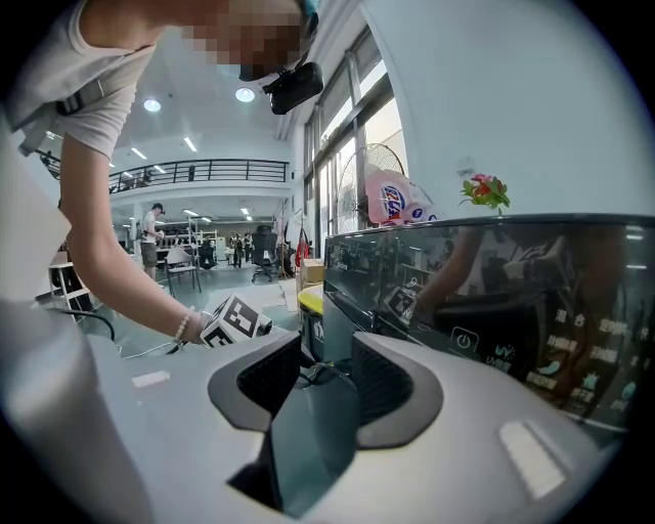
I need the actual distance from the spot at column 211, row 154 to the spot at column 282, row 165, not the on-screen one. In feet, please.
Close to 7.6ft.
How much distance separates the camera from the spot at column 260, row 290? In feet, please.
Around 7.7ft.
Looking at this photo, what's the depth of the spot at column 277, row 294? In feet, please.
Close to 7.2ft.
